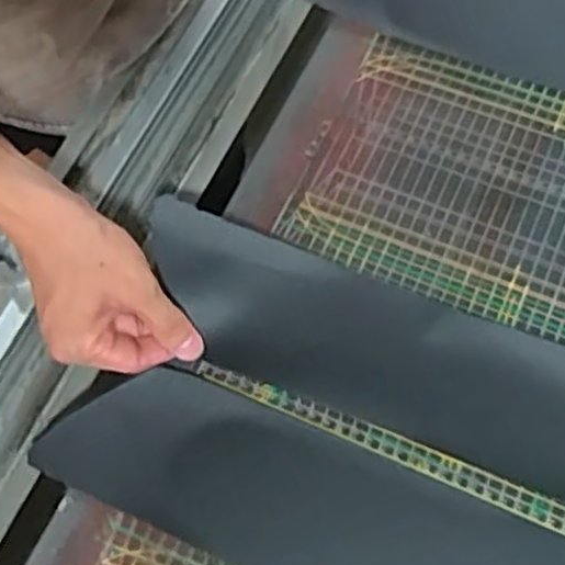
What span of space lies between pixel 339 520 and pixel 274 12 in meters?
0.399

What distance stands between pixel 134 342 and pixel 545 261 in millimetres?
279

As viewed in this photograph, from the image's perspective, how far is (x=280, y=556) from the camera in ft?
1.503

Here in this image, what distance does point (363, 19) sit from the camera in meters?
0.598

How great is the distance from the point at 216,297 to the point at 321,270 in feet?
0.241

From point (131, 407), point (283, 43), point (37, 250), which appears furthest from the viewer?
point (283, 43)

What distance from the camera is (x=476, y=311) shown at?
496 mm

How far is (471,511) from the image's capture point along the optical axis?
45.2cm

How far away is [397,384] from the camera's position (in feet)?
1.585

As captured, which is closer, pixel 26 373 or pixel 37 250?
pixel 37 250

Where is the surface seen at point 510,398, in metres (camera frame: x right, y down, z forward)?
(0.146, 0.074, 0.467)

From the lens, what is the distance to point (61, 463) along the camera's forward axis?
499mm

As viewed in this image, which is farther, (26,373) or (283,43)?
(283,43)

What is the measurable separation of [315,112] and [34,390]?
0.923 feet

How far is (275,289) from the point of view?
0.508m

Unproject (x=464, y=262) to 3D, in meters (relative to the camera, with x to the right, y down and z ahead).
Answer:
(0.126, -0.014, 0.508)

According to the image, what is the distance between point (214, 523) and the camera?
46.5 centimetres

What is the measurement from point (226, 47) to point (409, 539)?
0.389m

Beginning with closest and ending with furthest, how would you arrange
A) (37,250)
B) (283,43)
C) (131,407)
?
(37,250), (131,407), (283,43)

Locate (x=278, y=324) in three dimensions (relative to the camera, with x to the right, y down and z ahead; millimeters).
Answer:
(-2, 27, 502)

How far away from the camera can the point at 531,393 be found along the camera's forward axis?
1.526 feet

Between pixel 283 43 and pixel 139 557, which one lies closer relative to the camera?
pixel 139 557

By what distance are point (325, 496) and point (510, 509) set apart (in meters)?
0.113
